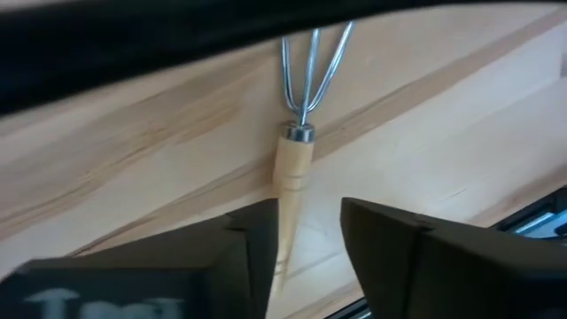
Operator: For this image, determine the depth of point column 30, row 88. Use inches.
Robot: 4.4 in.
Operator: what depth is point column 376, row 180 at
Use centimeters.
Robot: 18.3 cm.
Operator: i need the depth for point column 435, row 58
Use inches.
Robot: 6.1 in.
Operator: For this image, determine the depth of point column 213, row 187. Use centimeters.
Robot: 15.4 cm.
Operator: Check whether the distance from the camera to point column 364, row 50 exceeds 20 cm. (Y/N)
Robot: N.
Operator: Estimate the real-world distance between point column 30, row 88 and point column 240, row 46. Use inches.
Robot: 3.3 in.
